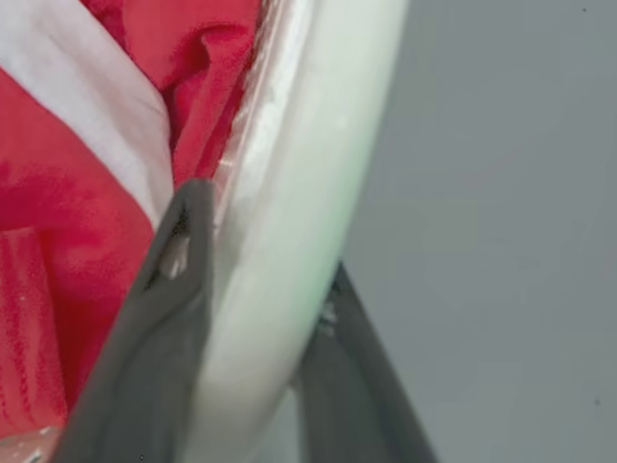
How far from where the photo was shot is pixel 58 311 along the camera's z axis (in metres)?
0.157

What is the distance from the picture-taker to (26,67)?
0.154m

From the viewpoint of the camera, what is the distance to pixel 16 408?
0.478 feet

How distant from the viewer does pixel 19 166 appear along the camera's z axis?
0.146 metres

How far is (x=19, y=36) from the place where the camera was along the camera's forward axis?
0.154 meters

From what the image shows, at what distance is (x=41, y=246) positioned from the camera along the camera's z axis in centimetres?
15.1

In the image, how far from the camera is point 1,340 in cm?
14.2
